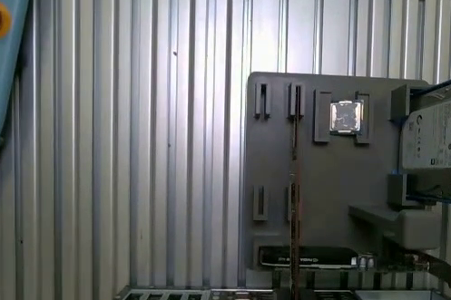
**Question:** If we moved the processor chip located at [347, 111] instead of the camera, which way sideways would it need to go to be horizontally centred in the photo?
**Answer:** left

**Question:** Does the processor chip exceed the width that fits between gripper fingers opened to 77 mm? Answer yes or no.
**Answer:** no

